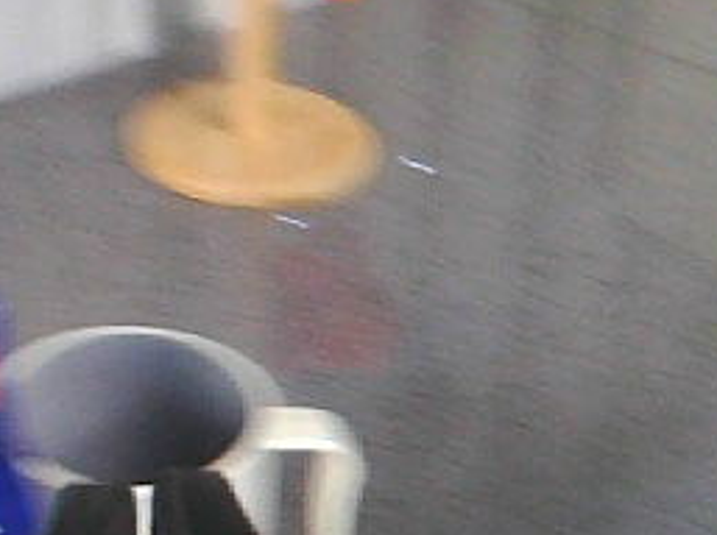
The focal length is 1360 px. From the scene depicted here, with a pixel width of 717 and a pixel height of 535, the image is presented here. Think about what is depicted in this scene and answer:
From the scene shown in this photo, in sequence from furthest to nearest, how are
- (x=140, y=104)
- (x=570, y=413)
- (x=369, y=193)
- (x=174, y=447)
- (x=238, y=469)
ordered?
1. (x=140, y=104)
2. (x=369, y=193)
3. (x=570, y=413)
4. (x=174, y=447)
5. (x=238, y=469)

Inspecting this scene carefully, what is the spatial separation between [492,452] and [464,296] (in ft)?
0.35

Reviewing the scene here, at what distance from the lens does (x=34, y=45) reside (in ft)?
2.55

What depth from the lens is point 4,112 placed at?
75.7 centimetres

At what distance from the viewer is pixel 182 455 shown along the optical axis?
0.44m

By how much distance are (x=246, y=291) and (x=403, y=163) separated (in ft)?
0.49

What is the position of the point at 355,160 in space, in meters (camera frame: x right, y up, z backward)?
(-0.001, 0.056, -0.714)

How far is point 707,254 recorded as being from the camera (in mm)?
677

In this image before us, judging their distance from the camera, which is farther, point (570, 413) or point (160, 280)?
point (160, 280)

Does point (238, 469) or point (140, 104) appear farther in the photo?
point (140, 104)

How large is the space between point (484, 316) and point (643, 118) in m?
0.23

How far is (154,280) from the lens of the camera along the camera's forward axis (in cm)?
62.7

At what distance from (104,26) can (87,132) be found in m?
0.09

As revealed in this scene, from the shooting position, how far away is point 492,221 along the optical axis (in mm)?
688

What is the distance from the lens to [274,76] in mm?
806

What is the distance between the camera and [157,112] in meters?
0.75

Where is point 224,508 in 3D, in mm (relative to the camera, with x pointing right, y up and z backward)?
(-10, -18, -104)

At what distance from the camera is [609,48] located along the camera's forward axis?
882mm

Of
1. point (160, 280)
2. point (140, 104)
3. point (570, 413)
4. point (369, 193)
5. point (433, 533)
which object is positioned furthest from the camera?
point (140, 104)

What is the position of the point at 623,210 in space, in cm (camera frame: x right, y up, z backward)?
(13.1, 2.9, -70.8)

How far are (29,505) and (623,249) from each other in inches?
16.59

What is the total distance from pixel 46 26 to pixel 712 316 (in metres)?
0.40

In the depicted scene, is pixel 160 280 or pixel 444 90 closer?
pixel 160 280
